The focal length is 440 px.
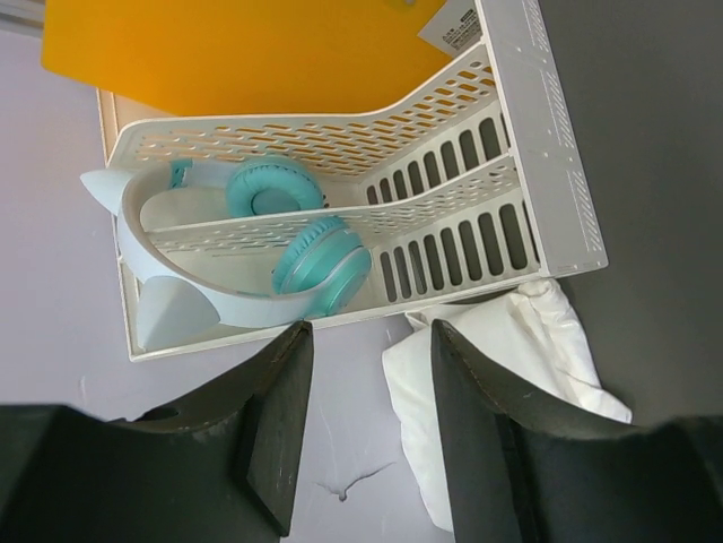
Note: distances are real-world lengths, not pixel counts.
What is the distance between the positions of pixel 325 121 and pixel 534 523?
35.1 cm

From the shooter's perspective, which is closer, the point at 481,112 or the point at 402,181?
the point at 481,112

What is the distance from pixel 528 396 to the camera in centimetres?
8.2

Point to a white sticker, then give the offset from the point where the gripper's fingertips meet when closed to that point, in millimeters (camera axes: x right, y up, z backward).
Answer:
(450,26), offset (60, 198, -170)

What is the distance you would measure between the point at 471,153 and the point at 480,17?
13.4 centimetres

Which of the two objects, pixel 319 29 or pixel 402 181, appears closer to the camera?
pixel 319 29

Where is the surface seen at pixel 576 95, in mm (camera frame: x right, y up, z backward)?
(160, 135, -334)

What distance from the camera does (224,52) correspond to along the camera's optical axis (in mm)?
337

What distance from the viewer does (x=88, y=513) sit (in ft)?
0.129

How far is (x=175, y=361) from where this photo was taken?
0.373 m

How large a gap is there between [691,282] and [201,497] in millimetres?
328

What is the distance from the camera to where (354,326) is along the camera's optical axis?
0.498 meters

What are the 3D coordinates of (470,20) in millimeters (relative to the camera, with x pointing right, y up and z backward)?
(75, 181, -316)

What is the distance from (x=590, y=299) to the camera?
1.108ft

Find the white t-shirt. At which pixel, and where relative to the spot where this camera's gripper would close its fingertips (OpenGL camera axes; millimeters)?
(504, 337), offset (107, -33, -199)

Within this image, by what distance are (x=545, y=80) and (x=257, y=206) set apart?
25.7 cm

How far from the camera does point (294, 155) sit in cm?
42.6

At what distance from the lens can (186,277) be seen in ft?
0.904

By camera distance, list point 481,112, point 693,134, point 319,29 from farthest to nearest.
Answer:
point 481,112 → point 319,29 → point 693,134

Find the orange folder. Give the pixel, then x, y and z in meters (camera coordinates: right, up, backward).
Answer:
(247, 58), at (-0.093, 0.167, -0.342)
